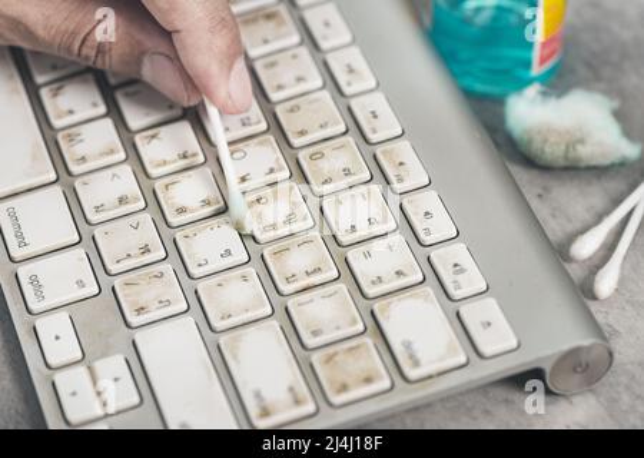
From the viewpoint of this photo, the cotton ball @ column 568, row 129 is 46 cm away.
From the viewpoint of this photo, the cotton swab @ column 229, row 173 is 43 cm away.
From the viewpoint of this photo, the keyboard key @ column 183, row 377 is 40 cm away.
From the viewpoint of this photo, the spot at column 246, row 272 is 42 cm away.
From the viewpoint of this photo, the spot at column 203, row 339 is 41 cm away.
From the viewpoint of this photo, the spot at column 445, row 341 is 40 cm away.
